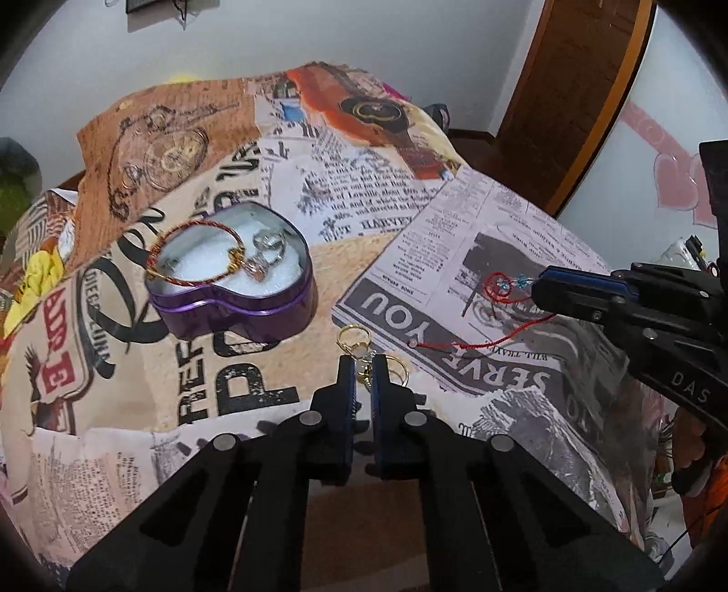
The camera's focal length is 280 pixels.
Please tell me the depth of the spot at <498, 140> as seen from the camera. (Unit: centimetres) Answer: 173.2 cm.
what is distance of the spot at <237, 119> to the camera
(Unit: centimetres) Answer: 36.9 cm.
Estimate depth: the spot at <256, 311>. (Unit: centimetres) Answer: 12.8 cm.
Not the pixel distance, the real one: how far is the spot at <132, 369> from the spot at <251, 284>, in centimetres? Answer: 11.0 cm.
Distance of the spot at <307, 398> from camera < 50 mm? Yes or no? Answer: No.
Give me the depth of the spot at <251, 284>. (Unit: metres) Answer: 0.136 m.
